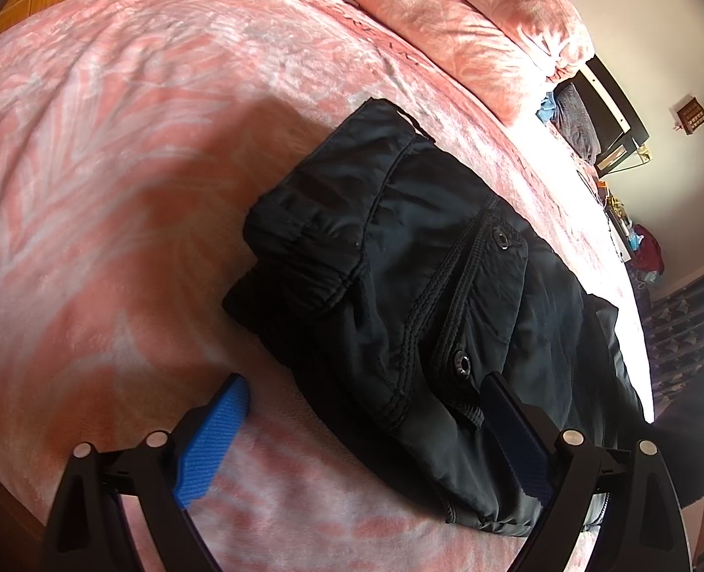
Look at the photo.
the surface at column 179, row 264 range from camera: 112 mm.
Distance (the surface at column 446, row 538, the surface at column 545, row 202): 483 mm.
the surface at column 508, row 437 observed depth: 81 mm.
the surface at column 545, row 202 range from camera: 410 mm.
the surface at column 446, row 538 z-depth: 106 mm.
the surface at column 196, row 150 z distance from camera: 136 mm.
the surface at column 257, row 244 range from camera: 90 mm.
